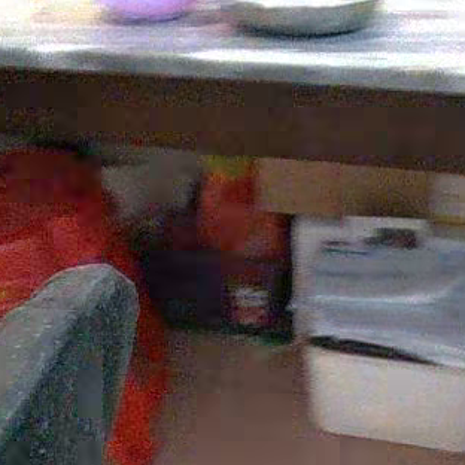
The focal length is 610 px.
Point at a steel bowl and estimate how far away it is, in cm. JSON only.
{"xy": [270, 14], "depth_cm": 48.1}
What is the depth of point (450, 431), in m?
0.984
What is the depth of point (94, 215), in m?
0.839
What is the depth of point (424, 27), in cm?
53.0
